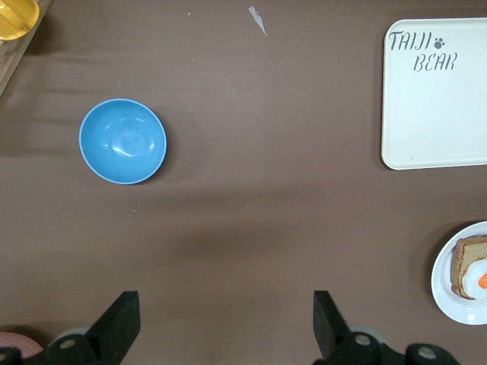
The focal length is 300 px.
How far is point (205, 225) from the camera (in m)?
0.549
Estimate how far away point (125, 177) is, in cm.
48.9
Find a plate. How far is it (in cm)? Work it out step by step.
Location: (435, 66)
Endpoints: (434, 19), (434, 166)
Apparent span = 166 − 19 = 147 px
Actual span ≈ 26.3 cm
Depth = focal length × actual span / apparent span = 300 × 26.3 / 147 = 53.7 cm
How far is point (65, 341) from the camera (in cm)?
10.4
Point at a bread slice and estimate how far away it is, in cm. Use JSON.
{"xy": [470, 249], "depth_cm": 55.1}
